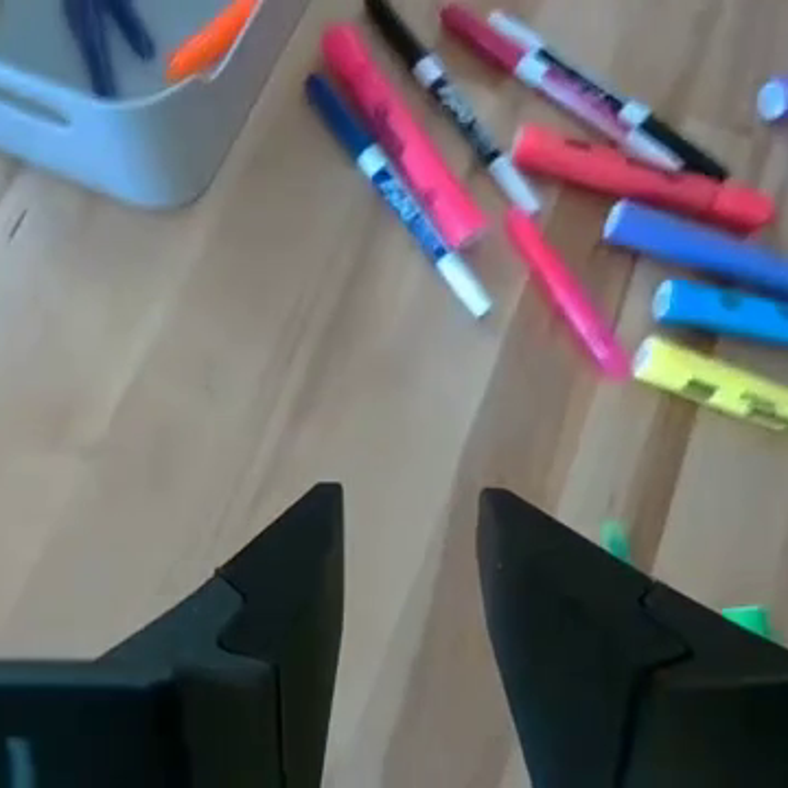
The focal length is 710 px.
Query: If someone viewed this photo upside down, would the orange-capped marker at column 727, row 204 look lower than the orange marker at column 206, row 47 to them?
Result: No
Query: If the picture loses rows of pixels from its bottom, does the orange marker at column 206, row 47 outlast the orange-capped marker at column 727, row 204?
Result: Yes
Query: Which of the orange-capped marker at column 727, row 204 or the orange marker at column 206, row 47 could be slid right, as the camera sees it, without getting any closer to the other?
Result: The orange-capped marker
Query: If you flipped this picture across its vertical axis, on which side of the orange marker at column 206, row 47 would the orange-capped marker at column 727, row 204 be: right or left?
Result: Left
